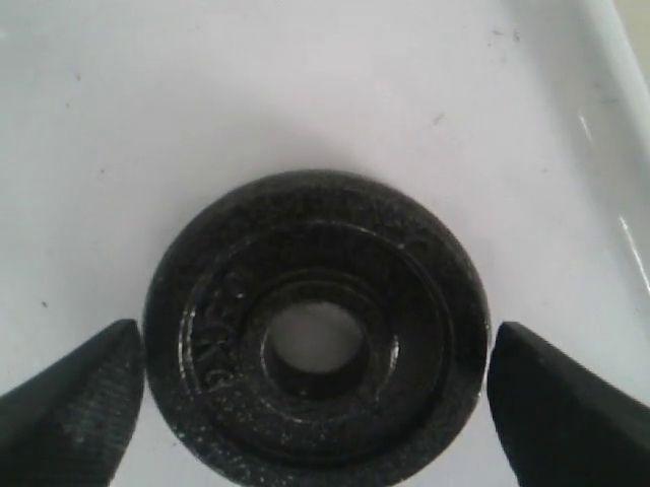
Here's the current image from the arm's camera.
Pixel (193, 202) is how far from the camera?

Roughly 13.5cm

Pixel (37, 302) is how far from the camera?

Roughly 14.1cm

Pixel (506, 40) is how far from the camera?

Roughly 12.7cm

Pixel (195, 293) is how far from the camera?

Roughly 12.5cm

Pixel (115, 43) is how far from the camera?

Roughly 12.7cm

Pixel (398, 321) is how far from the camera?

Roughly 12.8cm

